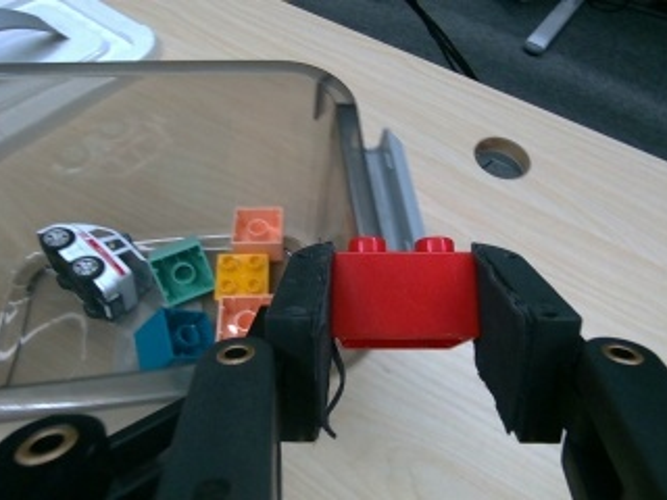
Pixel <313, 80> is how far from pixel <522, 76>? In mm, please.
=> About 1459 mm
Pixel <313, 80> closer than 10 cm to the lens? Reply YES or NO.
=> NO
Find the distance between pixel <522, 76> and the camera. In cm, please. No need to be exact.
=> About 145 cm
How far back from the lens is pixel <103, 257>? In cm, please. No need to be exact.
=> About 27 cm
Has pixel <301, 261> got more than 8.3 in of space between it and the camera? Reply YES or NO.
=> NO
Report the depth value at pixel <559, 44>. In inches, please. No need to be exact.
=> About 61 in
